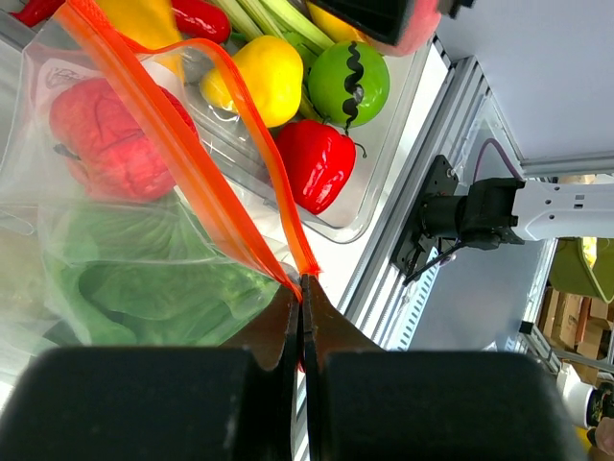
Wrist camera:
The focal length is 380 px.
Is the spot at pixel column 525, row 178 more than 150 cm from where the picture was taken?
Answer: No.
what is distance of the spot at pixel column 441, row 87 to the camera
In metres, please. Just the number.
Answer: 0.621
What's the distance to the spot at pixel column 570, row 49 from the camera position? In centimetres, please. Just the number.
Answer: 57.8
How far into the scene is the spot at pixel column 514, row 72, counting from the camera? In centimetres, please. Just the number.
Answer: 65.0
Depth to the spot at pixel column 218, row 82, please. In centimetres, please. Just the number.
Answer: 32.3
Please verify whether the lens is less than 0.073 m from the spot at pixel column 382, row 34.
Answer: No.
